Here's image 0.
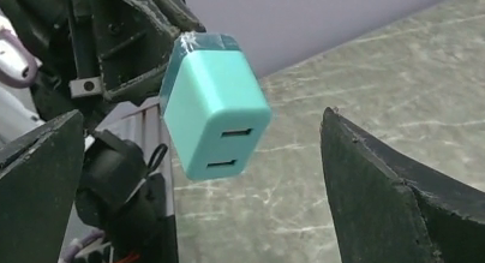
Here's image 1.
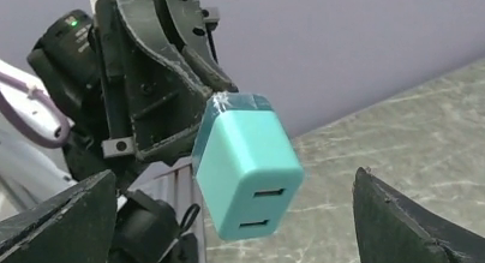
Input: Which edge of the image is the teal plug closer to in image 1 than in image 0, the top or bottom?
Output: bottom
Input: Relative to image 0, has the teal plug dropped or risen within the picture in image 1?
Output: dropped
